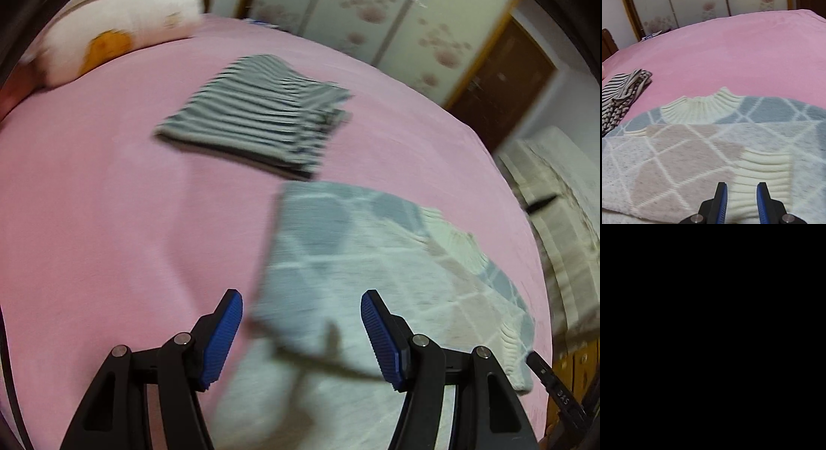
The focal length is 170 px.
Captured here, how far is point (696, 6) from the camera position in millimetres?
1789

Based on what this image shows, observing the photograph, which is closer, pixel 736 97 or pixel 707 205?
pixel 707 205

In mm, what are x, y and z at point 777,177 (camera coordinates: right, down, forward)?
(69, 71, 159)

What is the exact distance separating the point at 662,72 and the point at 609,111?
0.760ft

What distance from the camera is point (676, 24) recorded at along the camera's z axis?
200.9cm

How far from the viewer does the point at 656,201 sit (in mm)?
174

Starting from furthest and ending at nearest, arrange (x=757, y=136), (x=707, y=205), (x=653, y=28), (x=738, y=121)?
(x=653, y=28) > (x=738, y=121) > (x=757, y=136) > (x=707, y=205)

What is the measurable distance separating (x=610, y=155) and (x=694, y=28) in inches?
44.55

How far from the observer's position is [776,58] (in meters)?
0.390

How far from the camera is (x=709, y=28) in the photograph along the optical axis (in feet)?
3.145

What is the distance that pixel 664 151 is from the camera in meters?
0.238

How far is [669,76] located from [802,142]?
0.429 meters

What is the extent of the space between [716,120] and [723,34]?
0.605 metres

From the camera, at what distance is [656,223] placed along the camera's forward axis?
164 millimetres

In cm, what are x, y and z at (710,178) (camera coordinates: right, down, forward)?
(-0.6, 7.9, 18.3)

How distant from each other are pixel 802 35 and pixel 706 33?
0.525 metres

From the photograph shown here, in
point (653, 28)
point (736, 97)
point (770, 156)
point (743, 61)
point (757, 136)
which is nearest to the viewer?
point (770, 156)

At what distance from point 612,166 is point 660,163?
11.9cm

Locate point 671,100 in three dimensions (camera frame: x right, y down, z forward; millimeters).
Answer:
(-100, -29, 376)

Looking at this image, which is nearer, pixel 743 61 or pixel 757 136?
pixel 757 136

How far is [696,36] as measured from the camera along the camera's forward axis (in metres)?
0.861

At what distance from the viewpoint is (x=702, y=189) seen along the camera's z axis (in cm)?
17.3

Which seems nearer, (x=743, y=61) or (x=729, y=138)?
(x=729, y=138)
